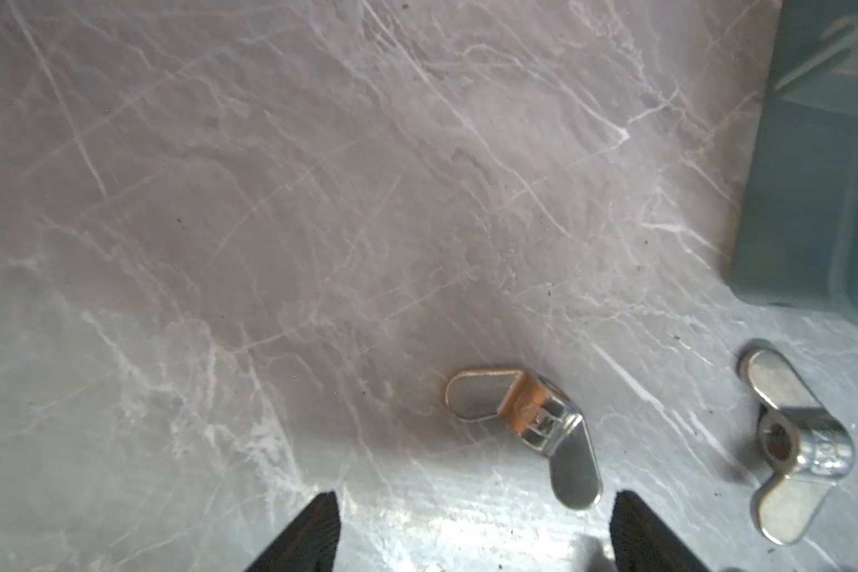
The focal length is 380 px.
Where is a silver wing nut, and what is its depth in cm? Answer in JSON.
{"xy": [528, 430], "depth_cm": 11.2}
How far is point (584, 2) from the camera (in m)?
0.123
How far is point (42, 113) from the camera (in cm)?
11.8
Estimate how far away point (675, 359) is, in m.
0.128
